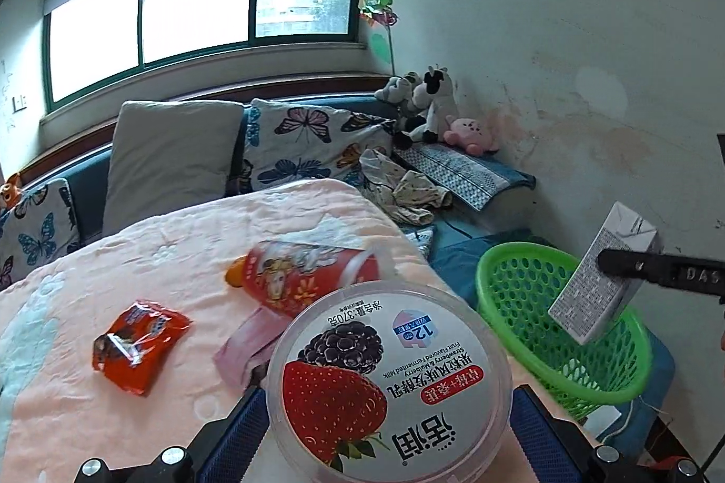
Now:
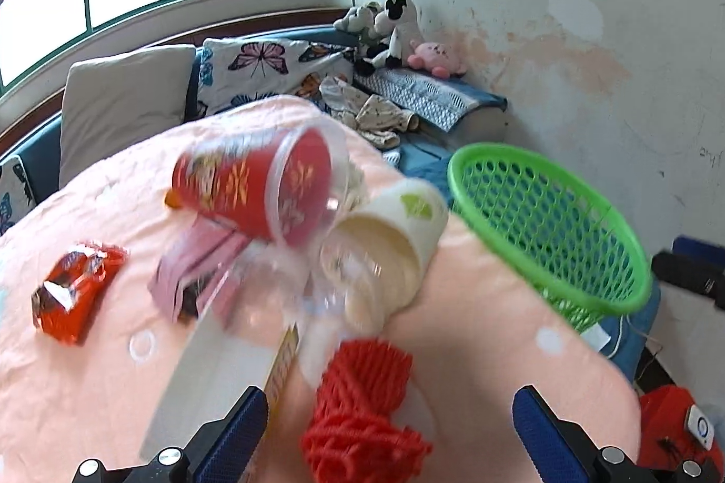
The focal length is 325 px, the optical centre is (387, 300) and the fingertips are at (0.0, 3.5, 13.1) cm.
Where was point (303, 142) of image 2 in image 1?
[365, 265]
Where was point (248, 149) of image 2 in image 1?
[315, 265]
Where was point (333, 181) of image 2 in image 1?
[380, 287]
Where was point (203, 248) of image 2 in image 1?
[268, 336]
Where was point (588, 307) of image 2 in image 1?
[587, 399]
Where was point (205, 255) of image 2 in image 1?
[270, 342]
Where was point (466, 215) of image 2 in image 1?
[488, 317]
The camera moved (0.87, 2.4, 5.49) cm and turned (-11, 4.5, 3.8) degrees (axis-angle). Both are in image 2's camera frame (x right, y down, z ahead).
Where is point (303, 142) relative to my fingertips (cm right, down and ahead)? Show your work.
Match in image 1: (365, 265)
Lens distortion: too large to triangulate
Depth ~ 19.4 cm
Right of the camera ~ -5.6 cm
Down from the camera ~ -10.6 cm
From the fingertips = (right, down, depth) - fingertips = (-5.6, -10.6, 19.4) - (0.0, 3.5, 13.1) = (-5.6, -14.1, 6.3) cm
Would the fingertips close on that exact spot? no
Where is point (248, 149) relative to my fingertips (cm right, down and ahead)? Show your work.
Match in image 1: (315, 265)
Lens distortion: too large to triangulate
Depth ~ 16.1 cm
Right of the camera ~ -8.1 cm
Down from the camera ~ -8.8 cm
From the fingertips = (right, down, depth) - fingertips = (-8.1, -8.8, 16.1) - (0.0, 3.5, 13.1) = (-8.1, -12.3, 3.0) cm
Would the fingertips close on that exact spot? no
